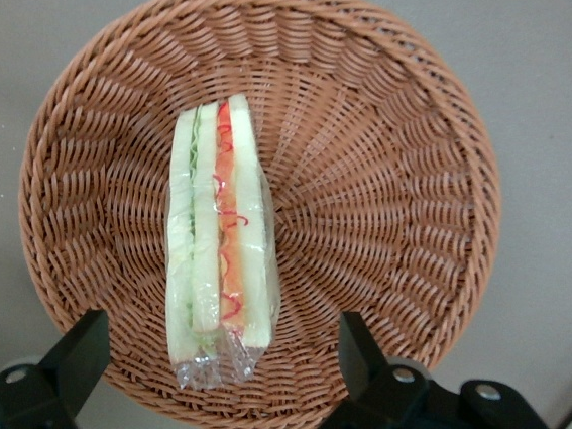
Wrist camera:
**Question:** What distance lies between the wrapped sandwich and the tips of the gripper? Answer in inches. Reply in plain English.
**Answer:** 1.6 in.

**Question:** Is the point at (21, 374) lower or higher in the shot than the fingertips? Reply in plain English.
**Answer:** In the shot, the point at (21, 374) appears lower than the fingertips.

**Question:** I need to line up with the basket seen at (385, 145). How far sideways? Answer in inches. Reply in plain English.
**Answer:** About 4.0 in right, I think.

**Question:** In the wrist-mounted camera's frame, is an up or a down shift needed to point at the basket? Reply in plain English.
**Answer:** Head up to aim at the basket.

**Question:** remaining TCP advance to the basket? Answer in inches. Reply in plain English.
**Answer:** About 4.4 in.

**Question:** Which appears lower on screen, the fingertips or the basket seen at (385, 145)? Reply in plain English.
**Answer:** In the photo, the fingertips appear lower than the basket seen at (385, 145).

